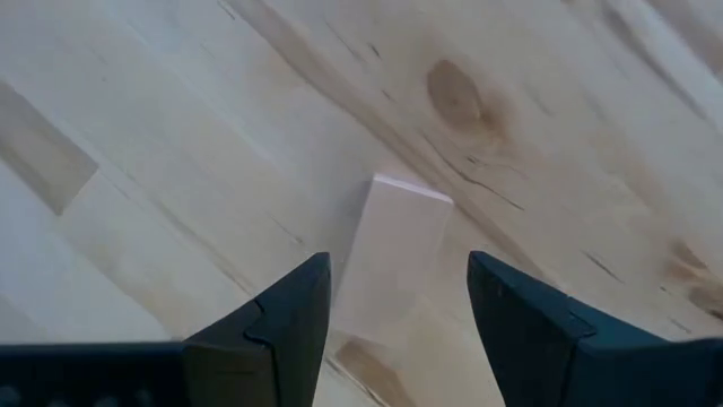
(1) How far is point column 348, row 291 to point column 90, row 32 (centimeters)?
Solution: About 14.0 cm
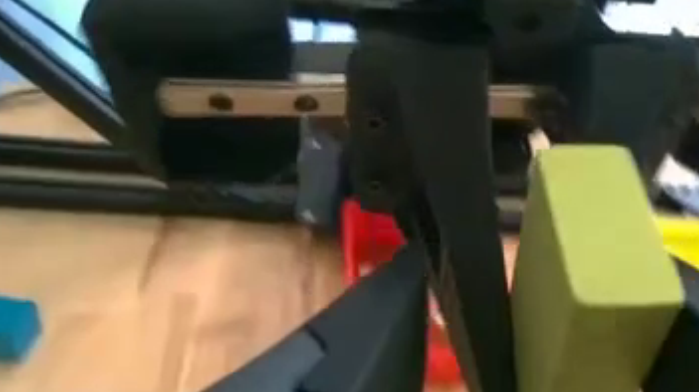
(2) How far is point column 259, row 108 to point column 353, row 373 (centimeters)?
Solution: About 10.2 cm
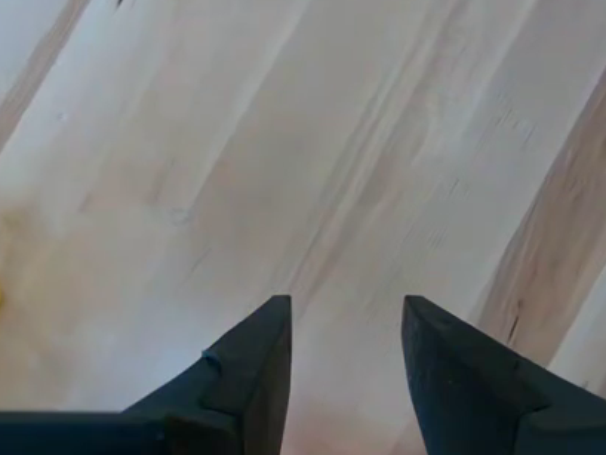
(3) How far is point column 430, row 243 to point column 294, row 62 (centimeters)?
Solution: About 10.5 cm
